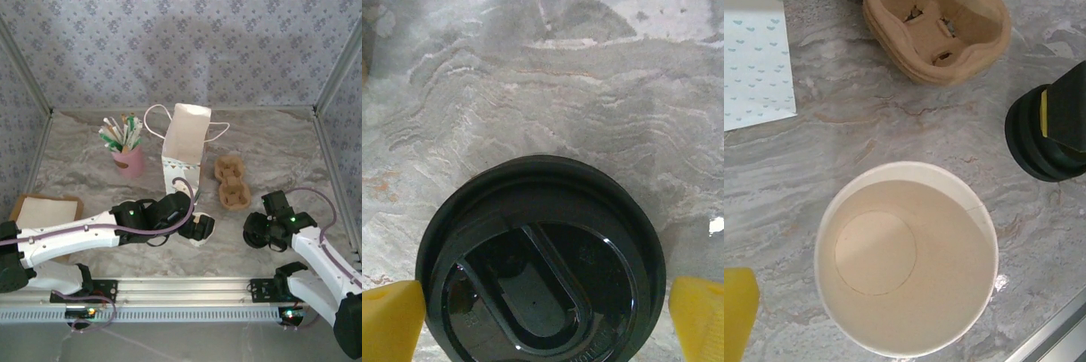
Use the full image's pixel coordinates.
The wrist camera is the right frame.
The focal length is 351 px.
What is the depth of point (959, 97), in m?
0.319
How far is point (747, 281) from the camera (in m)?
0.090
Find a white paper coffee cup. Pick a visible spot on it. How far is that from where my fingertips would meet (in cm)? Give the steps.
Where the fingertips would meet: pixel (931, 287), depth ~ 9.3 cm
White paper coffee cup: pixel (906, 259), depth ~ 26.4 cm
Ahead = object depth - fingertip depth = 26.4 - 9.3 = 17.1 cm
Right of the fingertips ~ -1.6 cm
Down from the fingertips ~ 4.2 cm
Distance = sqrt(ahead**2 + right**2 + down**2) = sqrt(17.1**2 + (-1.6)**2 + 4.2**2) = 17.7 cm
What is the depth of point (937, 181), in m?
0.184
